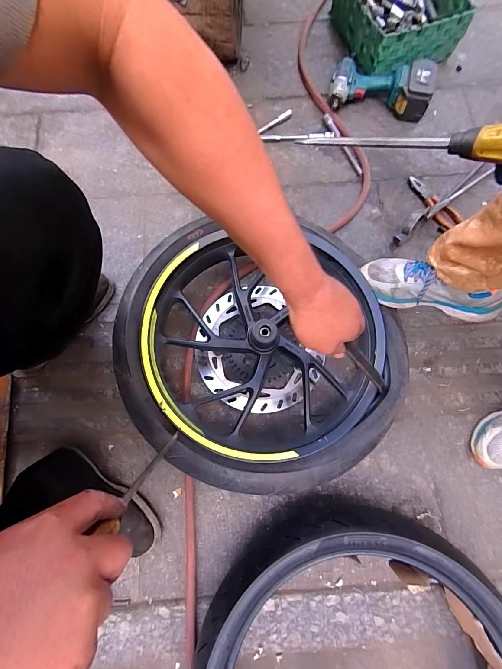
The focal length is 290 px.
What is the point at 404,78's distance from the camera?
0.823 meters

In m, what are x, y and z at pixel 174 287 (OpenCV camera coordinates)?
(-0.153, -0.088, 0.590)

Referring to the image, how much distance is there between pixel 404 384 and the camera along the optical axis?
1.702 feet

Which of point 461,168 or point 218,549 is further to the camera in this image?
point 461,168

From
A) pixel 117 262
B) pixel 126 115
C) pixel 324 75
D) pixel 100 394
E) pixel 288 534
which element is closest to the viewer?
pixel 126 115

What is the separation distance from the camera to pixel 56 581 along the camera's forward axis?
14.9cm

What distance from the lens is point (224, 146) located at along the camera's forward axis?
0.758ft

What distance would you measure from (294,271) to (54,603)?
282mm

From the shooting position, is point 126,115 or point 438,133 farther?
point 438,133

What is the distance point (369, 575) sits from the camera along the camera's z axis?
532 mm

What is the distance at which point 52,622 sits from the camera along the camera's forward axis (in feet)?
0.451

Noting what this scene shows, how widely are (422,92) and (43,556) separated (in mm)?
1150

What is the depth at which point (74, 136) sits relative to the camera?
869 mm

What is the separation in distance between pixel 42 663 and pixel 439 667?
74.0 cm

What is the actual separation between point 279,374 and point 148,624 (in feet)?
1.762

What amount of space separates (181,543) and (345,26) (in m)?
1.433

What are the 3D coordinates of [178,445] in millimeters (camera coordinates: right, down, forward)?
(-124, 194, 486)

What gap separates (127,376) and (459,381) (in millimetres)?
692

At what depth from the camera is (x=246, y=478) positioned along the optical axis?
477mm

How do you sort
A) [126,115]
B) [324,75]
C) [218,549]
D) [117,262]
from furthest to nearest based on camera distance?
[324,75] > [117,262] > [218,549] > [126,115]

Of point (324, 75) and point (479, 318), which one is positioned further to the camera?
point (324, 75)

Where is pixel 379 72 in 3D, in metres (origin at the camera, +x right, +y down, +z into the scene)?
(0.374, -0.753, 0.894)

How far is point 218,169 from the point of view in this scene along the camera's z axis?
23.9 centimetres
